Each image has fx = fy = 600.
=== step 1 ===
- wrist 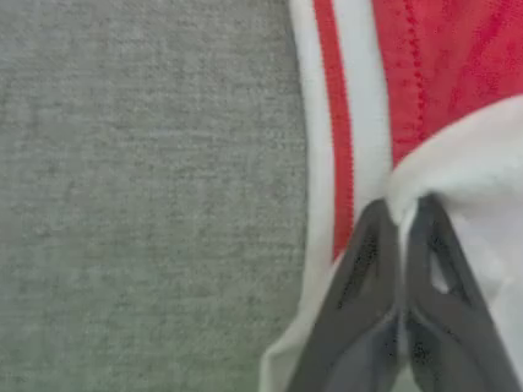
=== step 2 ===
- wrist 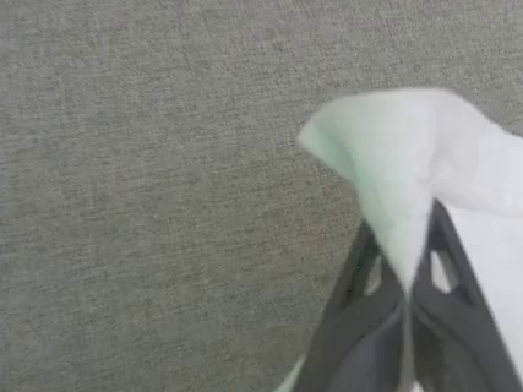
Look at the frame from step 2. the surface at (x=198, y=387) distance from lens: 0.170 m.
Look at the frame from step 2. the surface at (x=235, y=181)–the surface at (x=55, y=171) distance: 0.050 m.
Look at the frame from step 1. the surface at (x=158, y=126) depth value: 0.108 m.
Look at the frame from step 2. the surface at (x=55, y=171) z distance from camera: 0.182 m.
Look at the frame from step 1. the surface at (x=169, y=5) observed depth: 0.120 m.
